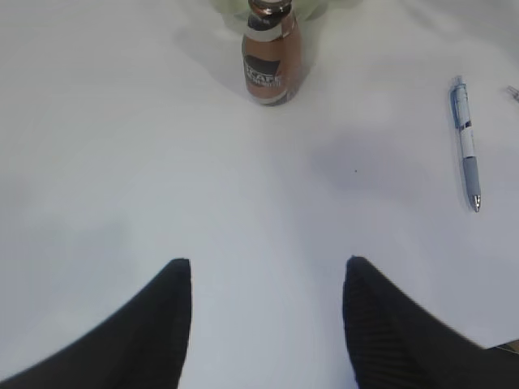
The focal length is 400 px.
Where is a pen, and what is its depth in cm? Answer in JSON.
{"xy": [460, 97], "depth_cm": 42.7}
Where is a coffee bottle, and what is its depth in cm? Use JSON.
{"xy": [271, 49], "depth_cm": 34.6}
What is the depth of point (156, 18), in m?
0.48
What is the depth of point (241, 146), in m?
0.43
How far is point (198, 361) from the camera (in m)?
0.37
